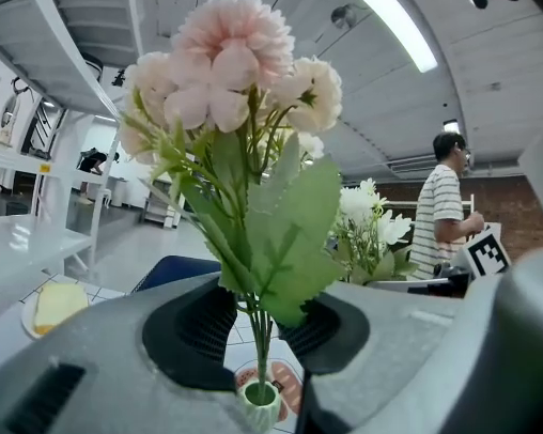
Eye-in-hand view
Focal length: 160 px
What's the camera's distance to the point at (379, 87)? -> I'd say 1.547 m.
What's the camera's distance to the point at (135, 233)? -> I'd say 2.942 m.
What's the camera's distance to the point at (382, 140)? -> I'd say 2.818 m.
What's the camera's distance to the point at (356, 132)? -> I'd say 2.779 m.
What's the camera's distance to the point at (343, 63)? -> I'd say 1.347 m.
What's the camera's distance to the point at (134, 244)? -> I'd say 2.601 m.
